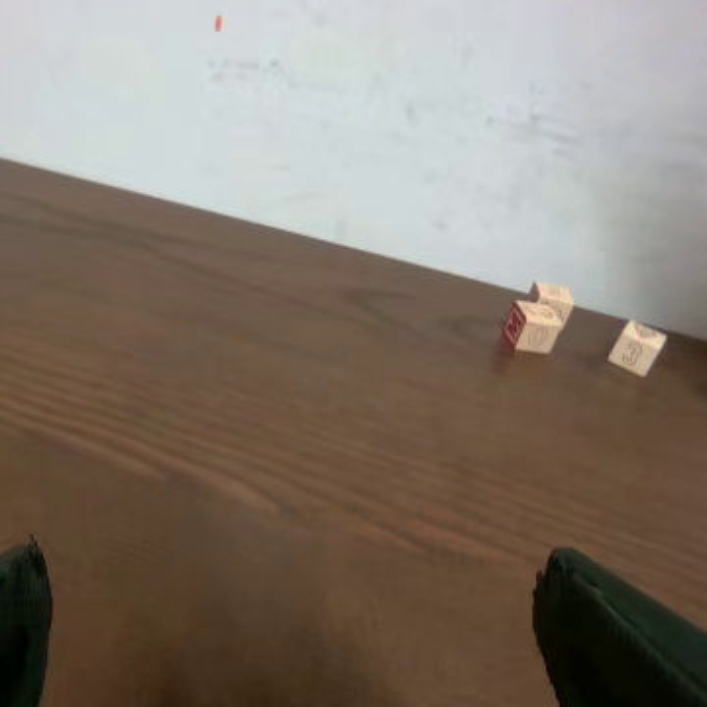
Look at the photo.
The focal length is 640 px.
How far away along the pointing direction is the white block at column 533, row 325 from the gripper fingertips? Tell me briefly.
Around 38.5 cm to go.
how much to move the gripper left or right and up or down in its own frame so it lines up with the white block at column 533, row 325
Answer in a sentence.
The gripper should go 18.4 cm right and 12.5 cm down.
